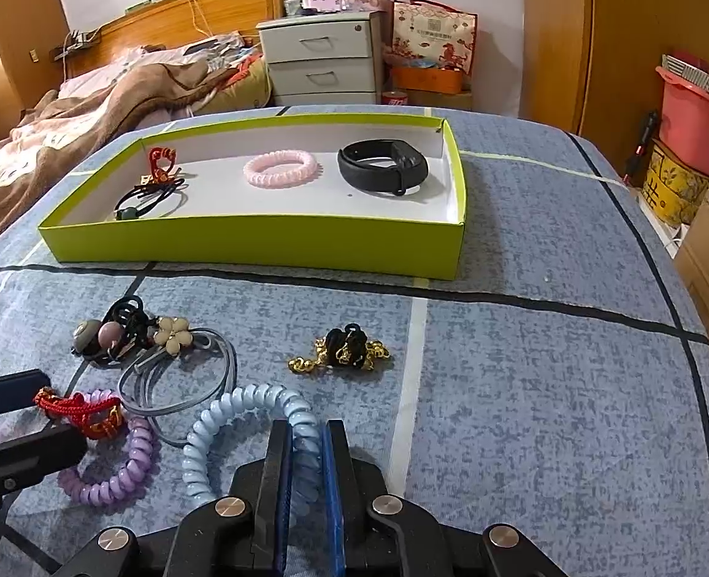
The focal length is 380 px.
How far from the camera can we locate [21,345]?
16.1 centimetres

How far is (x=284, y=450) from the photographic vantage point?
9.4 centimetres

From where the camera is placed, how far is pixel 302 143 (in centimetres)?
29.1

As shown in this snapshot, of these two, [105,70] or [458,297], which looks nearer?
[458,297]

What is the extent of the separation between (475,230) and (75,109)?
1610 mm

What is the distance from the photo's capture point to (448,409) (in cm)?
13.2

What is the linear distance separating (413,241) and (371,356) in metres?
0.055

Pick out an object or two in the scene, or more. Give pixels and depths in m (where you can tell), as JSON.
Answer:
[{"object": "red-patterned bag", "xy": [435, 40], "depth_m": 1.274}, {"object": "wooden headboard", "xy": [208, 3]}, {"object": "brown blanket", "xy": [18, 172]}]

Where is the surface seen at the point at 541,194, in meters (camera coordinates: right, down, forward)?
(0.134, -0.070, 0.242)

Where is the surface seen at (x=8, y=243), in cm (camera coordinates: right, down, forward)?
(-33.2, -5.9, 25.3)

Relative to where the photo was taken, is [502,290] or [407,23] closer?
[502,290]

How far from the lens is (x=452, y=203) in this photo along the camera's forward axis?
8.28 inches

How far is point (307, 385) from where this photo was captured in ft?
0.465

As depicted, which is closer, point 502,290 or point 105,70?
point 502,290

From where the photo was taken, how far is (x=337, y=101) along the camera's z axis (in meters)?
1.274

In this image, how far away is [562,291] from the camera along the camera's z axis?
0.172 m

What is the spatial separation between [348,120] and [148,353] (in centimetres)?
22.2

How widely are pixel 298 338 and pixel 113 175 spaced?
0.249 meters
